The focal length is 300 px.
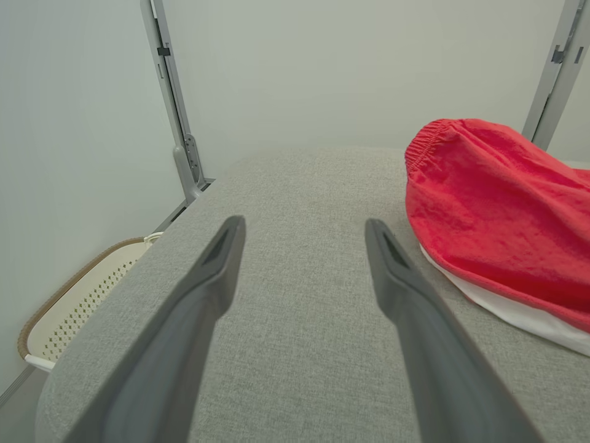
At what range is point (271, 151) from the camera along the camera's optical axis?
1.733 feet

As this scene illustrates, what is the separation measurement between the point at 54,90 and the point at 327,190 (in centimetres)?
50.4

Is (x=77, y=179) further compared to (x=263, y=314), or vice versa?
(x=77, y=179)

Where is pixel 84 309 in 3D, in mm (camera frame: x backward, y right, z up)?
(-569, -402, -168)

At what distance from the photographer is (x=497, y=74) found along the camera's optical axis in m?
0.692

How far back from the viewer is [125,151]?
66.7 centimetres

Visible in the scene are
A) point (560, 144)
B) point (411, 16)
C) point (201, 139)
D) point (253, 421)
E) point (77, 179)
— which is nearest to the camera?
point (253, 421)

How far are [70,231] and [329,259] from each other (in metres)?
0.527

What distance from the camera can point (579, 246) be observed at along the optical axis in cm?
19.8

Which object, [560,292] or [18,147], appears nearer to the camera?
[560,292]

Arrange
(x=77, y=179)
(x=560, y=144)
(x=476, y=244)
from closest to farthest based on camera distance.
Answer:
(x=476, y=244) → (x=77, y=179) → (x=560, y=144)

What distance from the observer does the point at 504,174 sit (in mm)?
219

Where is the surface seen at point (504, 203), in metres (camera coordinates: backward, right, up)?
(-0.223, 0.158, 0.014)

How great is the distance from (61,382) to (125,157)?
560 mm

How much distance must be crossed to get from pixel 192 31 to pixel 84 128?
1.397 ft

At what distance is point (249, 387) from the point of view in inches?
8.06

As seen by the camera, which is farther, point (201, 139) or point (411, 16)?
point (201, 139)

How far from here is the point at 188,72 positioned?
85.3 cm

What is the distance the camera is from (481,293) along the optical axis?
0.780ft

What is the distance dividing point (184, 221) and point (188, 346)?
331mm

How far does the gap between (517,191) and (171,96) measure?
2.976 feet

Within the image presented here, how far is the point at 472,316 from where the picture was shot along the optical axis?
8.96 inches

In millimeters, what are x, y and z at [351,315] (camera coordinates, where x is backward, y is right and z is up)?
(-237, 44, -73)
